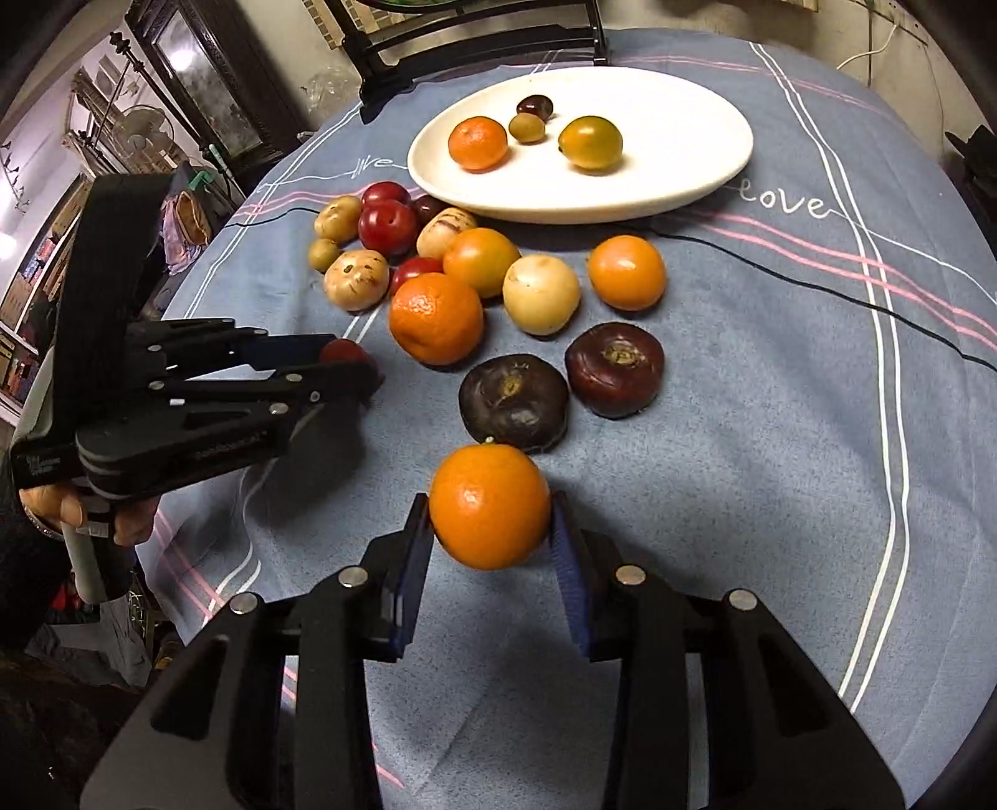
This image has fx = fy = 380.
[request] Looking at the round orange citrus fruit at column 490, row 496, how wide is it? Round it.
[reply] 4 centimetres
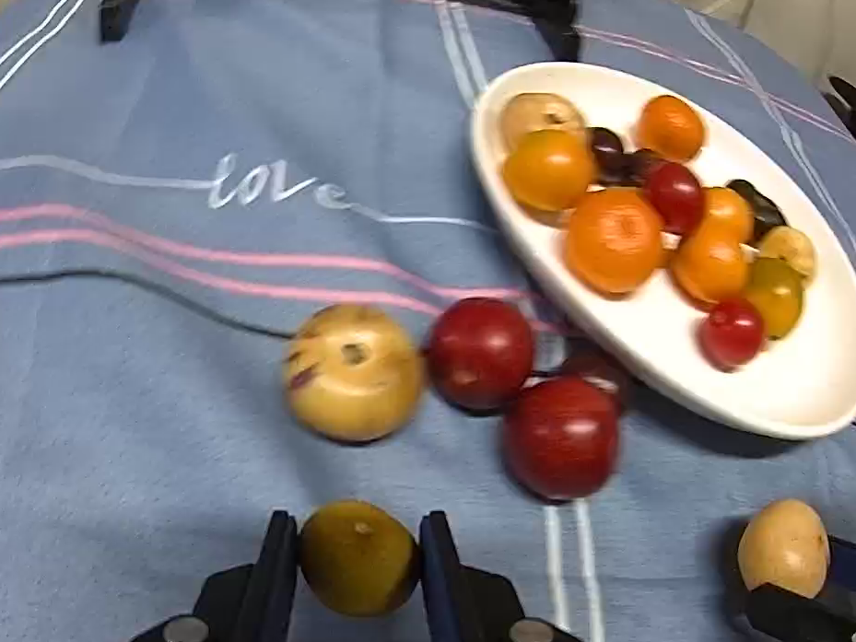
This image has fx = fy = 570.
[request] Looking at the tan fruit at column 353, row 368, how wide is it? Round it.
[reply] 4 centimetres
